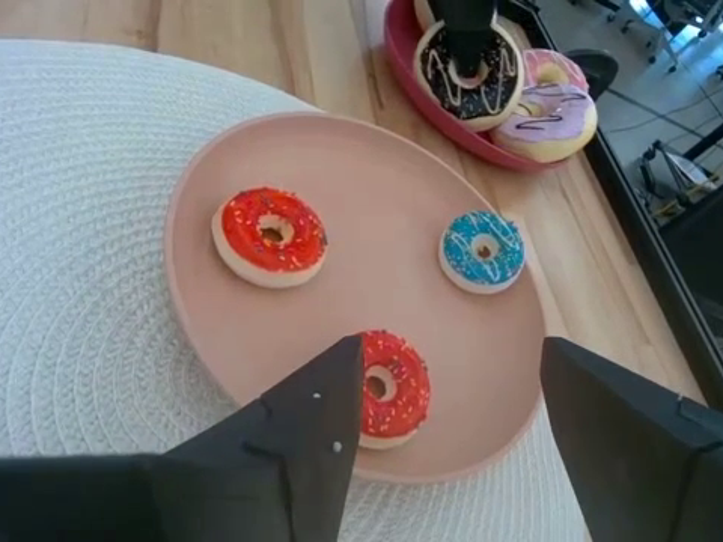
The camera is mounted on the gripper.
**I'm curious how wide the blue donut near [482, 246] is. Use a full sentence.**
For the blue donut near [482, 246], the width is 46 millimeters.

**Tell me which of the blue donut near [482, 246] and the chocolate donut near [479, 100] is more distant from the lens. Use a full sentence.**
When the blue donut near [482, 246] and the chocolate donut near [479, 100] are compared by camera distance, the farther is the chocolate donut.

**Depth to the salmon-pink plate near [384, 194], please. Use a full sentence.**
The distance between the lens and the salmon-pink plate near [384, 194] is 282 millimeters.

